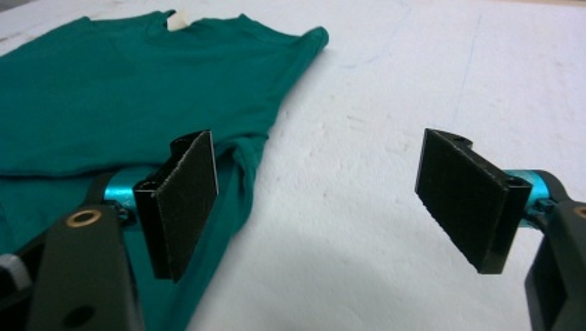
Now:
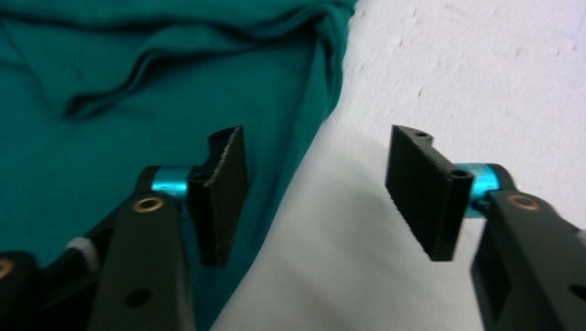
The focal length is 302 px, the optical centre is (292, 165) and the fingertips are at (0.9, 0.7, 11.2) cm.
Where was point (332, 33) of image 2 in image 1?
[242, 159]
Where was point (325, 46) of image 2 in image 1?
[239, 169]
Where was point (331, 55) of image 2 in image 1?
[243, 176]
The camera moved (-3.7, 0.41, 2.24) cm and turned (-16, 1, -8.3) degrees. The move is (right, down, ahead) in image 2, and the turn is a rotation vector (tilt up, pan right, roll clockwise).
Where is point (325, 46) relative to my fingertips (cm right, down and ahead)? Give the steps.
Same point in image 1: (239, 169)
Lens distortion: small
Without the rotation = (239, 169) rotated by (16, -1, 8.3) degrees = (238, 74)
Disparity in x = 238 - 325 = -87 px
Pixels from centre = 238 - 292 = -54 px
Depth = (focal length * move right - pixels from centre * move ahead) / disparity = (302 * (-3.7) - (-54) * 2.24) / (-87) = (-1117.4 - (-120.96)) / (-87) = -996.44 / (-87) = 11.5 cm
Right of the camera = (x - centre x) * depth / focal length = (325 - 292) * 11.5 / 302 = 1.3 cm
Down from the camera = (y - centre y) * depth / focal length = (46 - 165) * 11.5 / 302 = -4.5 cm
Offset = (right, down, depth) - fingertips = (1.3, -4.5, 11.5) - (0.9, 0.7, 11.2) = (0.4, -5.2, 0.3) cm
Between the fingers? no
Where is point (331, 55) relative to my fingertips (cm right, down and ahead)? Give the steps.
Same point in image 1: (243, 176)
Lens distortion: small
Without the rotation = (243, 176) rotated by (16, -1, 8.3) degrees = (241, 82)
Disparity in x = 241 - 331 = -90 px
Pixels from centre = 241 - 292 = -51 px
Depth = (focal length * move right - pixels from centre * move ahead) / disparity = (302 * (-3.7) - (-51) * 2.24) / (-90) = (-1117.4 - (-114.24)) / (-90) = -1003.16 / (-90) = 11.1 cm
Right of the camera = (x - centre x) * depth / focal length = (331 - 292) * 11.1 / 302 = 1.4 cm
Down from the camera = (y - centre y) * depth / focal length = (55 - 165) * 11.1 / 302 = -4.0 cm
Offset = (right, down, depth) - fingertips = (1.4, -4.0, 11.1) - (0.9, 0.7, 11.2) = (0.5, -4.7, -0.1) cm
Between the fingers? no
